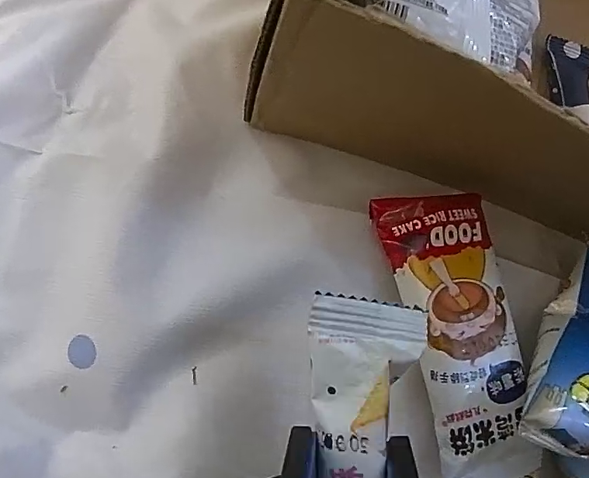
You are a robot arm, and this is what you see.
<question>How far is the point at x=39, y=50 from me, looking through this camera, in millimetres? A rough figure will do.</question>
<answer>Approximately 159 mm.</answer>
<question>Roughly how far is the point at x=469, y=461 from the cardboard box located at x=507, y=156 in the actual scene, in millimetres? A rough figure will do.</question>
<answer>Approximately 93 mm.</answer>
<question>Check whether the distance from the camera to the point at x=20, y=69 exceeds 80 mm.</question>
<answer>Yes.</answer>
